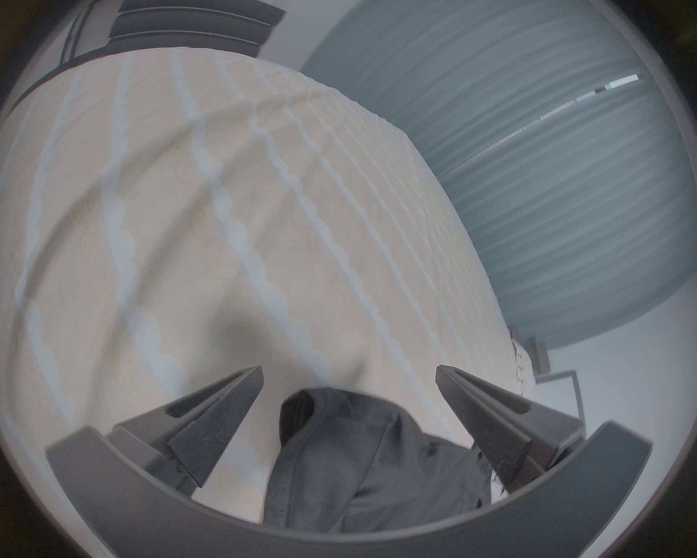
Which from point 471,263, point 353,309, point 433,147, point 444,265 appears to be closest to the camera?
point 353,309

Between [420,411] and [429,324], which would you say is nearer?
[420,411]

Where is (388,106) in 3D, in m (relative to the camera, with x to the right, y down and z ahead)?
(0.288, -1.197, 1.012)

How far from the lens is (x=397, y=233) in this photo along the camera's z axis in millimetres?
273

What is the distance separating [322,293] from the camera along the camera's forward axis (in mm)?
147

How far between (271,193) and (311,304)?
0.10m

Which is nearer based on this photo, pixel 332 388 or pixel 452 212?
pixel 332 388

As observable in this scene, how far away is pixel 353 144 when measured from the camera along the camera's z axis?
29.9 cm

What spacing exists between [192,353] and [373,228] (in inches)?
8.56

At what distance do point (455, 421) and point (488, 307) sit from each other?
0.56 metres

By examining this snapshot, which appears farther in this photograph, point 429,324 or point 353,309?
point 429,324

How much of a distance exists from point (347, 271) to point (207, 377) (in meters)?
0.13

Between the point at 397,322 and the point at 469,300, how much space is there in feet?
1.17

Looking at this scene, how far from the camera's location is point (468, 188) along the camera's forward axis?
1.01 meters

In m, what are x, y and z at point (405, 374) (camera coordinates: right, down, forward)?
(0.060, 0.100, 0.178)

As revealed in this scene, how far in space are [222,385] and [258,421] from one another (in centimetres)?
4.2

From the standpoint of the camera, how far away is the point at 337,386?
4.95 inches

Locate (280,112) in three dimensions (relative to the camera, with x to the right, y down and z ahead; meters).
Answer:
(-0.089, -0.222, 0.192)

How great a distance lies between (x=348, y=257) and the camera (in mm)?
181

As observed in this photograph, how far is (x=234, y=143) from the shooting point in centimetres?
13.1

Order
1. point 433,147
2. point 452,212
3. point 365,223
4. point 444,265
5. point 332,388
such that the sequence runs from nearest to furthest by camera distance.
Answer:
point 332,388
point 365,223
point 444,265
point 452,212
point 433,147

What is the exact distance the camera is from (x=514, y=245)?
98.6cm

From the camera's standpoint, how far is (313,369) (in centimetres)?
12.0
